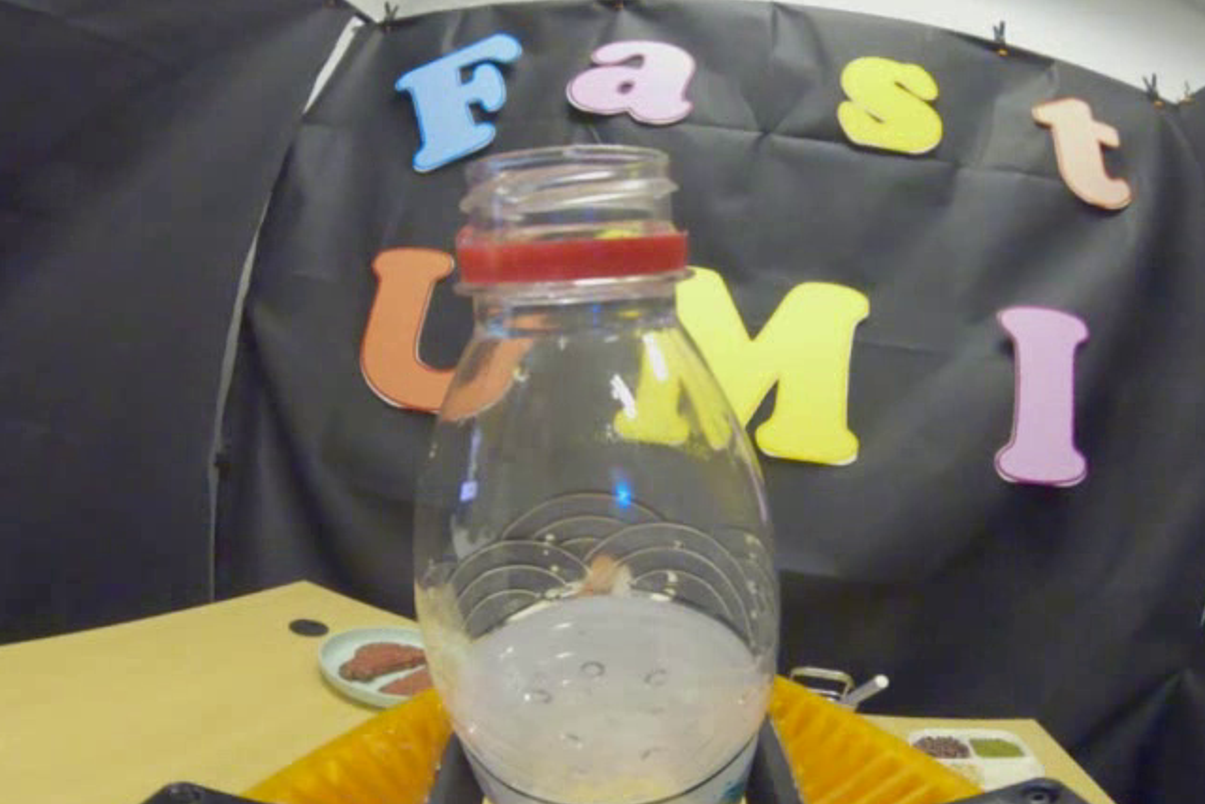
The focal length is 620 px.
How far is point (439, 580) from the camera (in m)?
0.095
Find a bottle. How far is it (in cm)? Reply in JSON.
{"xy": [597, 556], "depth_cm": 8.7}
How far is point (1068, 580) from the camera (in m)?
0.668
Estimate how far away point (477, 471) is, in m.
0.090
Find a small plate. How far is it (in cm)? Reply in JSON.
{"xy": [345, 641], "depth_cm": 67.0}
